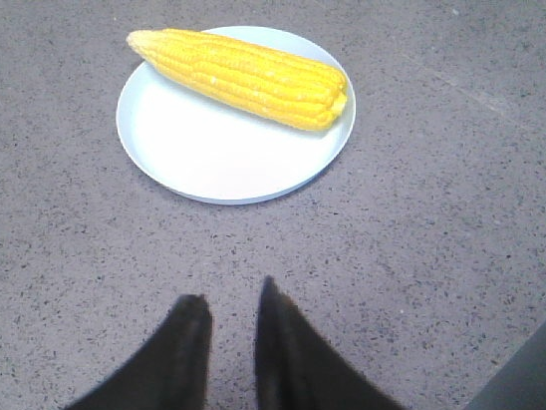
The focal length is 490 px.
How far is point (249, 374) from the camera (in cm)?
28.3
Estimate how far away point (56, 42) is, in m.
0.462
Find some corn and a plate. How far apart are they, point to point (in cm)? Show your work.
Corn: pixel (295, 90), depth ≈ 34.7 cm
Plate: pixel (212, 152), depth ≈ 37.1 cm
Difference in the image plane ≈ 7.2 cm
Depth difference = 37.1 − 34.7 = 2.4 cm
Total distance = √(difference in the image plane² + depth difference²) = √(7.2² + 2.4²) = 7.6 cm
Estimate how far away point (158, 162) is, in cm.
36.4
